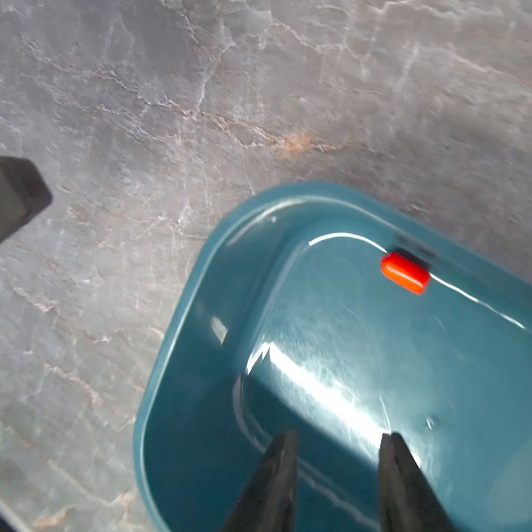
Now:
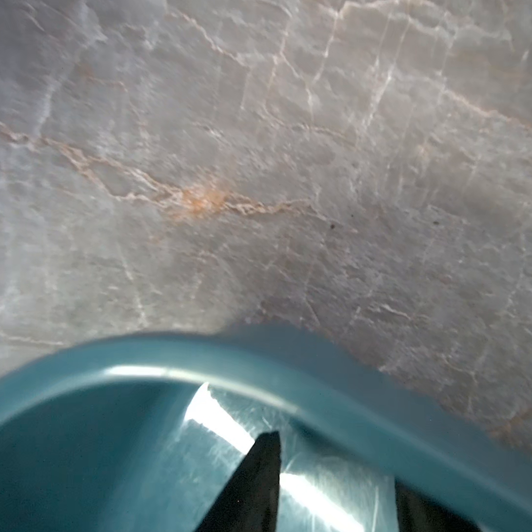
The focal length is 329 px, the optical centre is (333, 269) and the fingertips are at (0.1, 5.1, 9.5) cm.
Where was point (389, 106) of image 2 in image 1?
[416, 70]
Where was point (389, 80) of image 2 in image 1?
[416, 53]
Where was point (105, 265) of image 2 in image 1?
[240, 188]
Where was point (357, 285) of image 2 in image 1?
[395, 193]
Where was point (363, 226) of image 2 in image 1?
[399, 153]
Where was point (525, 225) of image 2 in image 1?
[511, 145]
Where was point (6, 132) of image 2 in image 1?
[180, 110]
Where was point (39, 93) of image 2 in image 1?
[197, 83]
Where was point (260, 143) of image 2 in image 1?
[332, 104]
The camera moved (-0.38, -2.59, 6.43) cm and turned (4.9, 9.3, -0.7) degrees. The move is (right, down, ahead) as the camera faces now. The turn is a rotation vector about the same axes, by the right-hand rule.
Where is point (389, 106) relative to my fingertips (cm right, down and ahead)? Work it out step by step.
In image 1: (416, 70)
Lens distortion: small
Without the rotation = (416, 70) rotated by (-4.9, -9.3, 0.7) degrees = (361, 112)
Disparity in x = 361 - 389 = -28 px
Pixels from centre = 361 - 333 = 28 px
Depth = (focal length * move right - pixels from centre * move ahead) / disparity = (329 * (-0.38) - 28 * 6.43) / (-28) = (-125.02 - 180.04) / (-28) = -305.06 / (-28) = 10.9 cm
Right of the camera ~ 1.9 cm
Down from the camera ~ -5.0 cm
From the fingertips = (right, down, depth) - fingertips = (1.9, -5.0, 10.9) - (0.1, 5.1, 9.5) = (1.8, -10.1, 1.4) cm
Is that point where the fingertips would close? no
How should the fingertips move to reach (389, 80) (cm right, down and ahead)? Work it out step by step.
In image 1: (416, 53)
Lens distortion: small
Without the rotation = (416, 53) rotated by (-4.9, -9.3, 0.7) degrees = (361, 97)
Disparity in x = 361 - 389 = -28 px
Pixels from centre = 361 - 333 = 28 px
Depth = (focal length * move right - pixels from centre * move ahead) / disparity = (329 * (-0.38) - 28 * 6.43) / (-28) = (-125.02 - 180.04) / (-28) = -305.06 / (-28) = 10.9 cm
Right of the camera ~ 1.9 cm
Down from the camera ~ -5.8 cm
From the fingertips = (right, down, depth) - fingertips = (1.9, -5.8, 10.9) - (0.1, 5.1, 9.5) = (1.8, -10.9, 1.4) cm
Is that point where the fingertips would close? no
